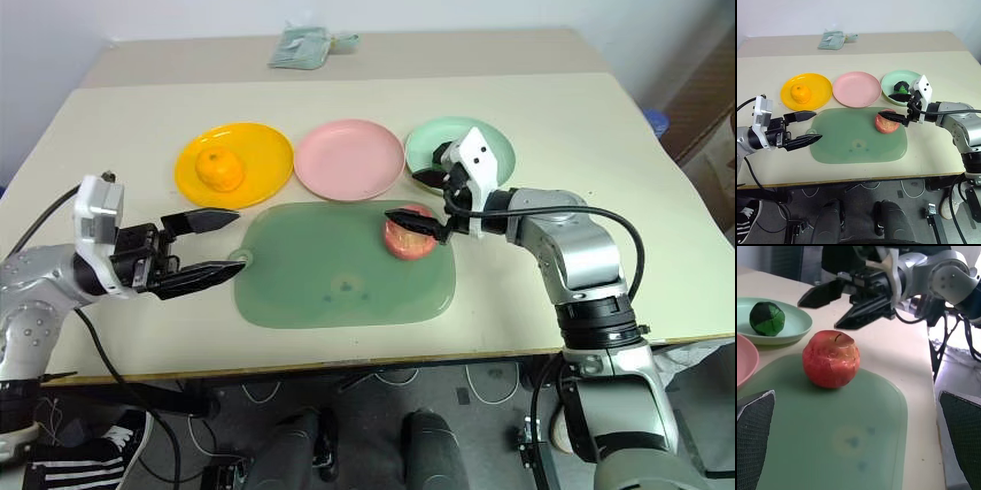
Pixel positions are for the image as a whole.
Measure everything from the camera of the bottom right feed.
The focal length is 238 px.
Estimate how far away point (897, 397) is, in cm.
33.7
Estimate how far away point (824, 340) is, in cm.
29.0
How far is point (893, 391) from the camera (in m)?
0.348
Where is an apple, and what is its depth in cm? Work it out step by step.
Position in the image: (830, 359)
Edge pixels: (831, 330), (831, 388)
Size in pixels = 388 - 330 = 58 px
Real size ~ 7.5 cm
Depth = focal length * real size / size in pixels = 238 * 7.5 / 58 = 30.8 cm
